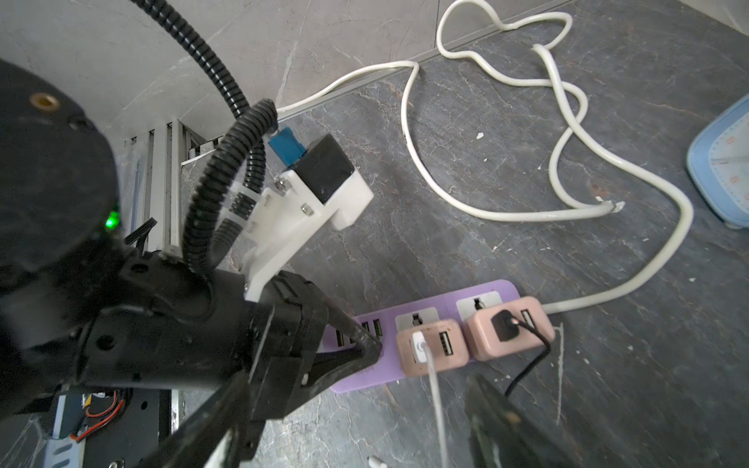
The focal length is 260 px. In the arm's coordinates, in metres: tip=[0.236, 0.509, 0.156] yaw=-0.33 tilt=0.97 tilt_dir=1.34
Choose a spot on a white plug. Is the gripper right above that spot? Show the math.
White plug: pixel (417, 338)
Going straight down, the gripper lands at: (384, 385)
Gap right in the image ≈ 0.025 m
Gap up in the image ≈ 0.023 m
Image right, in the arm's axes = (cos(yaw), sin(yaw)) = (cos(-0.33), sin(-0.33)) = (0.946, -0.324)
Image up, in the arm's axes = (-sin(yaw), cos(yaw)) = (0.324, 0.946)
Move = gap right × image right + gap up × image up = 0.025 × (0.946, -0.324) + 0.023 × (0.324, 0.946) = (0.031, 0.014) m
Target = tip + move = (0.236, 0.509) + (0.031, 0.014) = (0.267, 0.523) m
Distance to move = √(0.031² + 0.014²) = 0.034 m
Lined up (within 0.02 m)? 0.034 ≥ 0.02, so no
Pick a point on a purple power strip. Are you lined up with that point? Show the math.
Purple power strip: pixel (383, 373)
Going straight down, the gripper lands at: (384, 385)
Gap right in the image ≈ 0.002 m
Gap up in the image ≈ 0.008 m
Image right, in the arm's axes = (cos(yaw), sin(yaw)) = (cos(-0.33), sin(-0.33)) = (0.946, -0.324)
Image up, in the arm's axes = (-sin(yaw), cos(yaw)) = (0.324, 0.946)
Move = gap right × image right + gap up × image up = 0.002 × (0.946, -0.324) + 0.008 × (0.324, 0.946) = (0.004, 0.007) m
Target = tip + move = (0.236, 0.509) + (0.004, 0.007) = (0.240, 0.516) m
Distance to move = √(0.004² + 0.007²) = 0.008 m
Lined up (within 0.02 m)? 0.008 < 0.02, so yes
